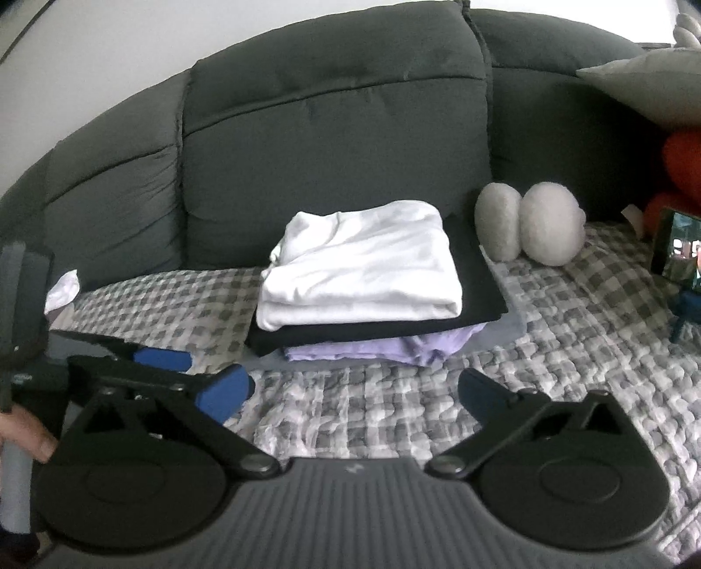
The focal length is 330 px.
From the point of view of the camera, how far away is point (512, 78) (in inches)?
16.71

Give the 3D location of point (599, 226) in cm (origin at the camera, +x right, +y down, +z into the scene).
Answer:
(42.3, -11.1, 43.3)

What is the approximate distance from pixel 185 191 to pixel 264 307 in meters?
0.426

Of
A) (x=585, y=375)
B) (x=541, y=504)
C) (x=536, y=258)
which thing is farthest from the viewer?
(x=536, y=258)

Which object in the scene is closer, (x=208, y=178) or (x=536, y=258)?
(x=536, y=258)

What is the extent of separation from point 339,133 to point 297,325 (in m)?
0.318

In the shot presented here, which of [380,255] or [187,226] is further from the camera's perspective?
[187,226]

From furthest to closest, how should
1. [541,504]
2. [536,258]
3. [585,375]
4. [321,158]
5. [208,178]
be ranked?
1. [208,178]
2. [321,158]
3. [536,258]
4. [585,375]
5. [541,504]

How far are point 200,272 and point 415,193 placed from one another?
40.0cm

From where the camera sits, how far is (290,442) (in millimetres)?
242

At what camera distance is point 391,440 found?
23.9 cm

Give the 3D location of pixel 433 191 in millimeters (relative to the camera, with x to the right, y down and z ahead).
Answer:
(119, -146, 452)

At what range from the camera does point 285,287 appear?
270 mm

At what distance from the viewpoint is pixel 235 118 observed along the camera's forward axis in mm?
509

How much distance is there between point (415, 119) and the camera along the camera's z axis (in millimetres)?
436

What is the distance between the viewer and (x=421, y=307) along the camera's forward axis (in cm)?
26.8

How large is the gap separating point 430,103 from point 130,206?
23.83 inches

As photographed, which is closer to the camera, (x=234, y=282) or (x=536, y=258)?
(x=536, y=258)

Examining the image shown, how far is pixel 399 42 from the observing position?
1.373 feet

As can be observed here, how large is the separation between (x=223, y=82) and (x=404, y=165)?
0.408 m

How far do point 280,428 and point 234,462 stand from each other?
0.216 meters

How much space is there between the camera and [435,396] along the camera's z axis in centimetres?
27.0

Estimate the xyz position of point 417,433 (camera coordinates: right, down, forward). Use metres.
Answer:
(0.052, 0.115, 0.241)
